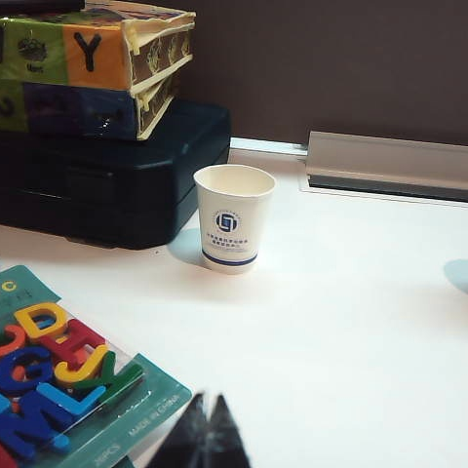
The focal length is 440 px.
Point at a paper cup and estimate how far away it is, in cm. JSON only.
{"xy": [233, 248], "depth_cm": 39.7}
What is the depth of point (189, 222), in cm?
49.4
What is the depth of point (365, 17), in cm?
62.3
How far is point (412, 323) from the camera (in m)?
0.376
